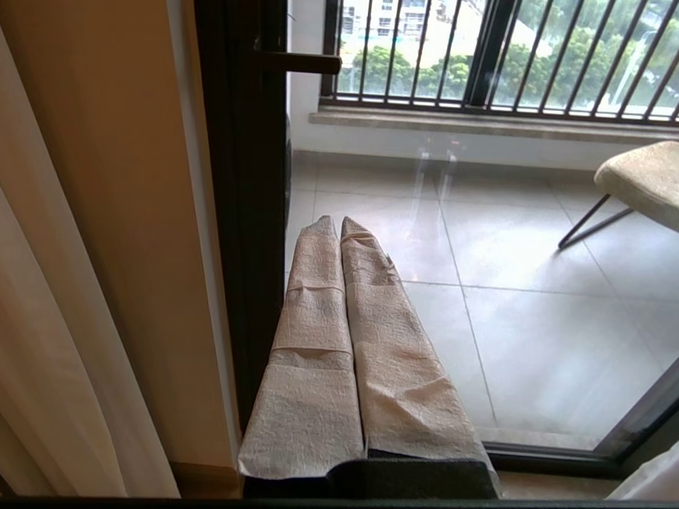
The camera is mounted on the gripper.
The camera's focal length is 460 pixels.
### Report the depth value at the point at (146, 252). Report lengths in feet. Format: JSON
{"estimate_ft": 2.2}

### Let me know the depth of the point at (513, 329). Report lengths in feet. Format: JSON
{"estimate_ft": 5.2}

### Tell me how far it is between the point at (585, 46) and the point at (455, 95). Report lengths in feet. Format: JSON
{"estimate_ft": 1.7}

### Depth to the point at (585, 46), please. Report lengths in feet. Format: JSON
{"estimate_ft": 6.4}

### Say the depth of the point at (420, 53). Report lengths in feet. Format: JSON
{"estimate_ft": 6.5}

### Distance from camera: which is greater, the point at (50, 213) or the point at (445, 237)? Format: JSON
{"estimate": "point at (445, 237)"}

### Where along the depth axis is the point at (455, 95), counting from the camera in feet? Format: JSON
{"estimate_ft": 6.9}

